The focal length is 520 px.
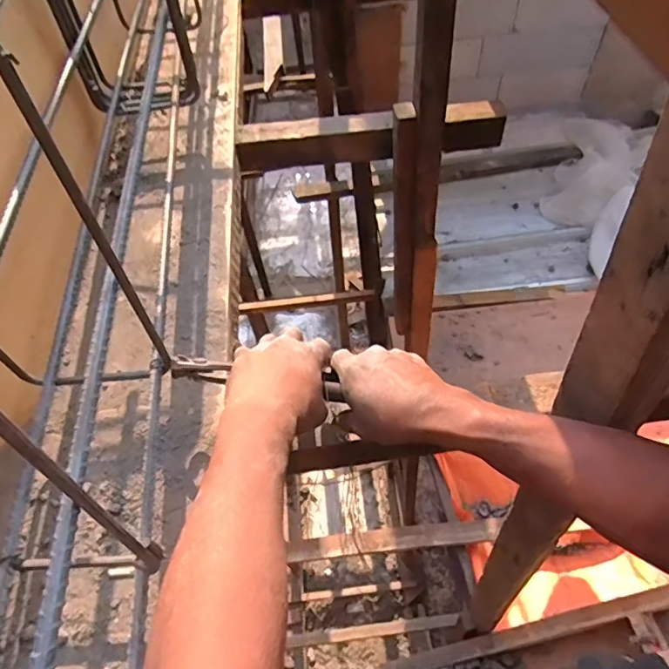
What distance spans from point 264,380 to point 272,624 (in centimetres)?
19.1

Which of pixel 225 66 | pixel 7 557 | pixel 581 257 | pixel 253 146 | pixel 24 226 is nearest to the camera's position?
pixel 7 557

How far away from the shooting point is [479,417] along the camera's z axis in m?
0.411

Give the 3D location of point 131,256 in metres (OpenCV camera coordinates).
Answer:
(-0.278, -0.107, 0.718)

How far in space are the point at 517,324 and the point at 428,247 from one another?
944 mm

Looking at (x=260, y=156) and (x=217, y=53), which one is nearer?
(x=260, y=156)

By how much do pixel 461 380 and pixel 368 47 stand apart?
1.319 meters

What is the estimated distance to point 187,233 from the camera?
0.733m

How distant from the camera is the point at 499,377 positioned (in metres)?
1.751

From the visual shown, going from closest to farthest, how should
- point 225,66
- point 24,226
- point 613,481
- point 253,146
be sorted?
point 613,481
point 24,226
point 253,146
point 225,66

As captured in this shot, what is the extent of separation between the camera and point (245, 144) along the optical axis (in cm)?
87.2

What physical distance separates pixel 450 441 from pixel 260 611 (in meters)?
0.204

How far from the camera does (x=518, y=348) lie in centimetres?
182.3

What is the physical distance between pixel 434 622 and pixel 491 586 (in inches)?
21.96

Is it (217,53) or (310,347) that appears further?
(217,53)

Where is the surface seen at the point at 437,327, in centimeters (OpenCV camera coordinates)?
(36.1, -2.3, 183.3)

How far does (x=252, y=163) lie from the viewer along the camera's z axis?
90.6 centimetres

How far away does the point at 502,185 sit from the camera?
2.304m

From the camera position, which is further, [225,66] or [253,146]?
[225,66]

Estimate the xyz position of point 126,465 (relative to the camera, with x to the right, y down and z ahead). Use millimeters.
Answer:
(-212, 134, 534)

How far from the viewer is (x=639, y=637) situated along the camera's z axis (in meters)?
1.015

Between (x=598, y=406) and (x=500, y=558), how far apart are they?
0.518m

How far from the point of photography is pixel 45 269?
61.6 centimetres
